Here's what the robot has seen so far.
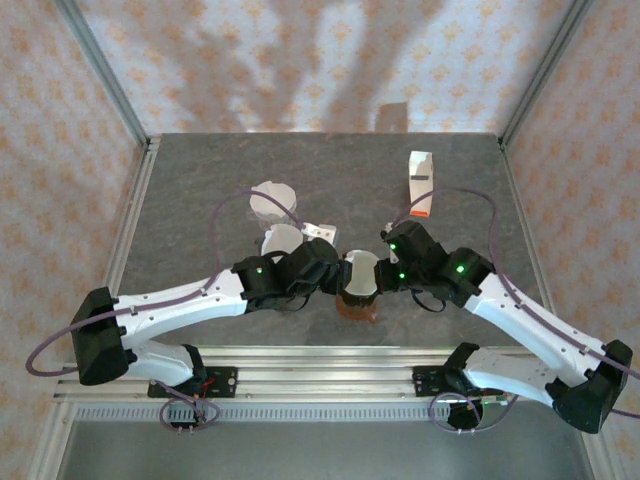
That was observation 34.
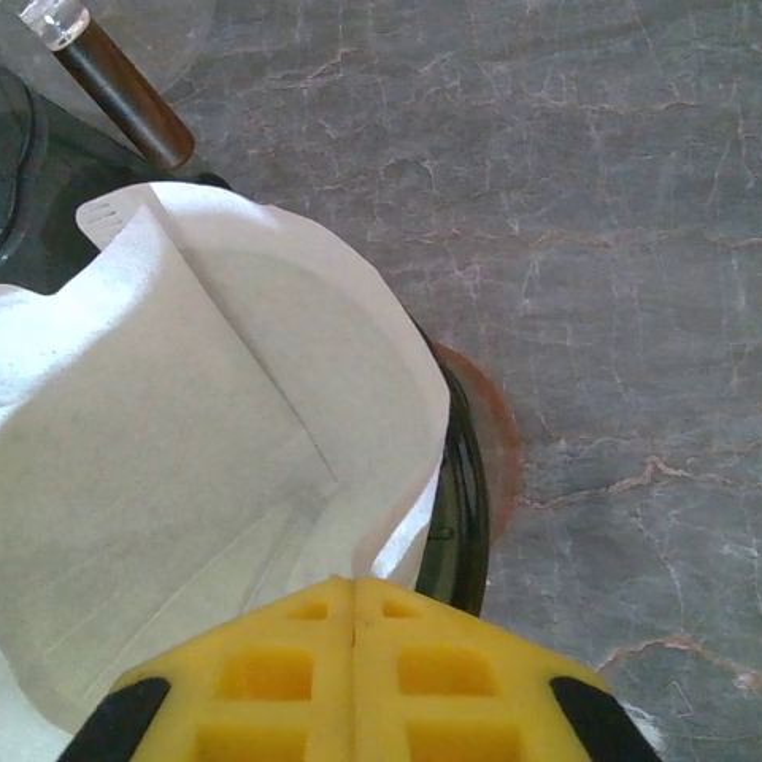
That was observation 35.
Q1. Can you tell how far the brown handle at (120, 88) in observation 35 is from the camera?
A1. 24.1 cm

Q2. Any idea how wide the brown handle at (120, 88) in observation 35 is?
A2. 2.0 cm

